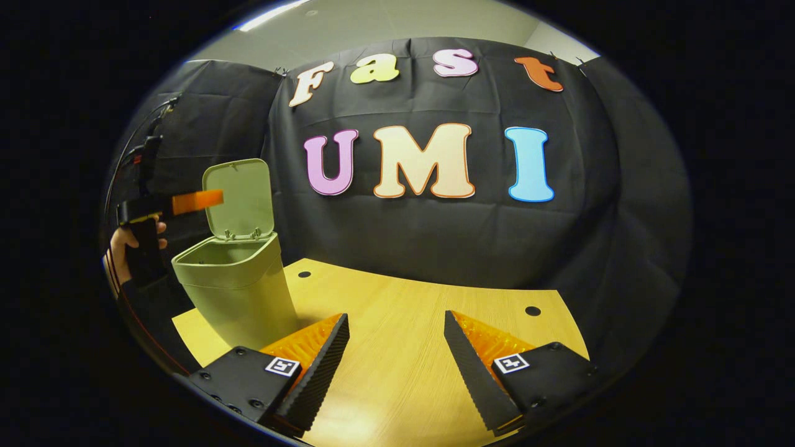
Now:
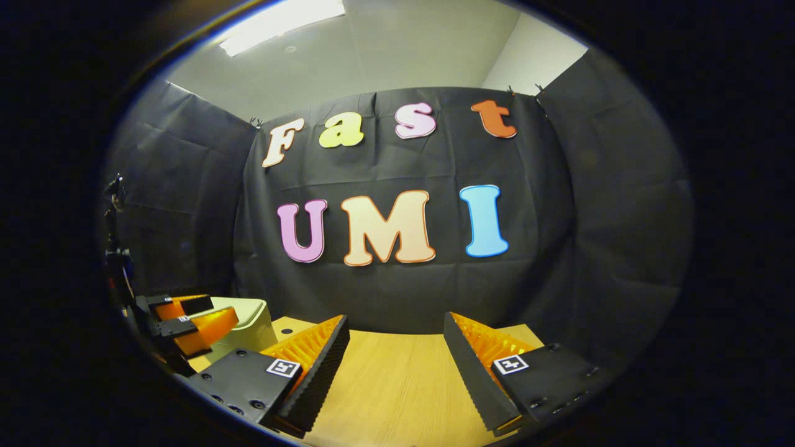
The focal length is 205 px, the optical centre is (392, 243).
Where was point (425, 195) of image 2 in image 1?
[466, 128]
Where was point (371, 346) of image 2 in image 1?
[392, 294]
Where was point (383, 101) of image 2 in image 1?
[419, 45]
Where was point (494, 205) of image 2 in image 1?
[541, 149]
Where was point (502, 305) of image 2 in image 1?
[539, 261]
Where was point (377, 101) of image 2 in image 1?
[412, 45]
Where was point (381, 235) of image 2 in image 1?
[416, 166]
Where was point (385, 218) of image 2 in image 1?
[422, 148]
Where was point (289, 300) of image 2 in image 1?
[310, 239]
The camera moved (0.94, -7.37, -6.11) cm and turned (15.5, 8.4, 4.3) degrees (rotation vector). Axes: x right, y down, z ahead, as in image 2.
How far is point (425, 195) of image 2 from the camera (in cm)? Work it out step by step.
Match in image 1: (466, 128)
Lens distortion: too large to triangulate
Depth ≈ 73.9 cm
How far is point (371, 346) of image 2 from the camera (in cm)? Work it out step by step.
Match in image 1: (392, 294)
Lens distortion: too large to triangulate
Depth ≈ 67.3 cm
